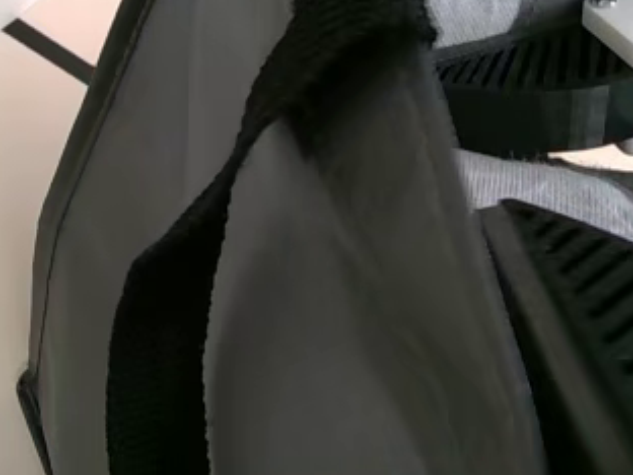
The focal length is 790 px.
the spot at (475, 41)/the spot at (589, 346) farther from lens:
the spot at (475, 41)
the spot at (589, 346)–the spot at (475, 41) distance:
17.4 cm
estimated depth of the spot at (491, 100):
23.0 cm
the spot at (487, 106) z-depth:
23.2 cm
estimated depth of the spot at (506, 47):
24.4 cm
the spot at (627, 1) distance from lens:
23.8 cm
